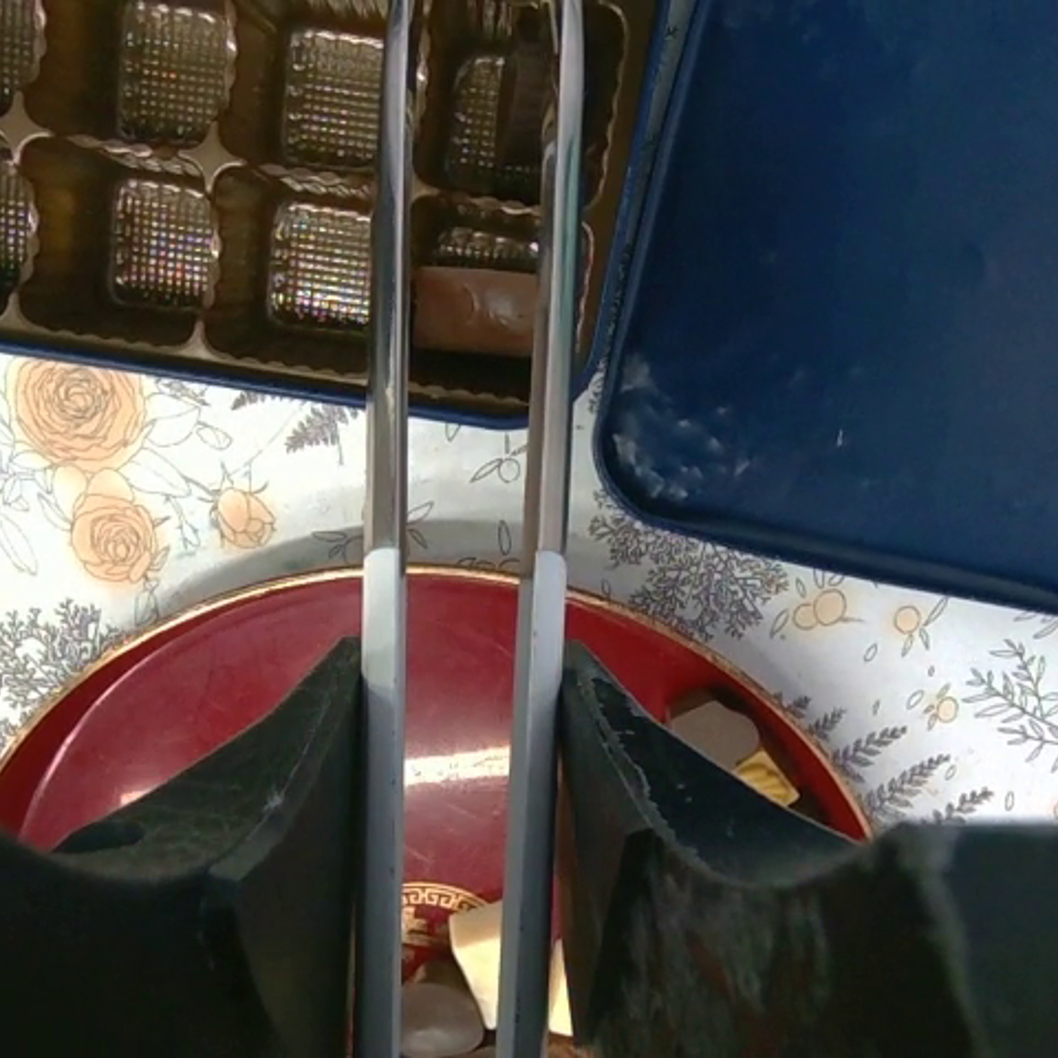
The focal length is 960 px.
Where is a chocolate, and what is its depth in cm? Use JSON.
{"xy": [474, 303], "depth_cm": 24.1}
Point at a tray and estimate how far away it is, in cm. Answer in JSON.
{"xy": [71, 170], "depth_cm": 22.6}
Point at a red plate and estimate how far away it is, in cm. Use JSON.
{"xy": [175, 693], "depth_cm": 29.2}
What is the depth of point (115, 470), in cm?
27.8
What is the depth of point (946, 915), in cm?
3.2
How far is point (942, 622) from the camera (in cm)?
28.6
